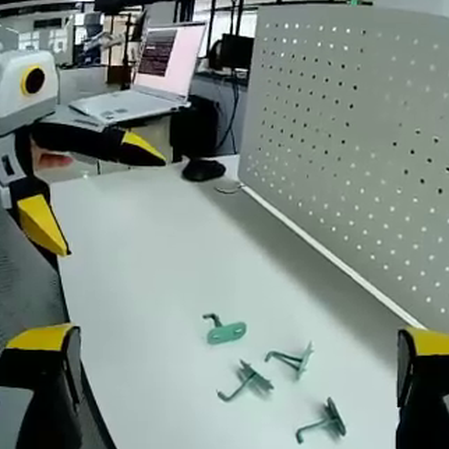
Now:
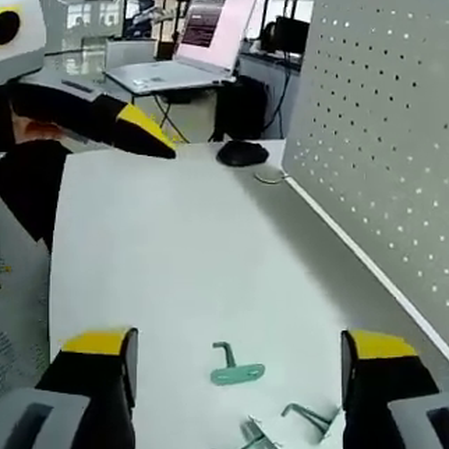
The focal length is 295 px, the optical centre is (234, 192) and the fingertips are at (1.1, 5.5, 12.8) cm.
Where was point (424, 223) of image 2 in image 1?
[369, 216]
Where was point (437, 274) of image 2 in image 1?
[386, 255]
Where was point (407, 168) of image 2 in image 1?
[351, 173]
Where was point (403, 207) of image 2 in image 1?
[351, 205]
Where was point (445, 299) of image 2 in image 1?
[396, 274]
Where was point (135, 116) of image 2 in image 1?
[135, 140]
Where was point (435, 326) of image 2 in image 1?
[389, 295]
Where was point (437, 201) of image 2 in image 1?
[377, 197]
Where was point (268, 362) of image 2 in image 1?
[247, 321]
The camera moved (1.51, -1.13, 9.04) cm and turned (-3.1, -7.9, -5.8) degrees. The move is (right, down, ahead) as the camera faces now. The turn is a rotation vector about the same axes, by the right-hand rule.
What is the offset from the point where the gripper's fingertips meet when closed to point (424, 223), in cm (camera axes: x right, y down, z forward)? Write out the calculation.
In image 1: (369, 216)
Lens distortion: too large to triangulate
Depth ≈ 26.8 cm
Right of the camera ≈ 20.4 cm
Down from the camera ≈ 3.4 cm
From the fingertips = (right, down, depth) - fingertips = (20.4, 3.4, 26.8) - (1.1, 5.5, 12.8) = (19.3, -2.1, 14.0) cm
Between the fingers? no
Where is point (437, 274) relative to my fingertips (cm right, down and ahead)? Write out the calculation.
In image 1: (386, 255)
Lens distortion: too large to triangulate
Depth ≈ 25.2 cm
Right of the camera ≈ 21.6 cm
Down from the camera ≈ 8.7 cm
From the fingertips = (right, down, depth) - fingertips = (21.6, 8.7, 25.2) - (1.1, 5.5, 12.8) = (20.5, 3.2, 12.4) cm
Between the fingers? no
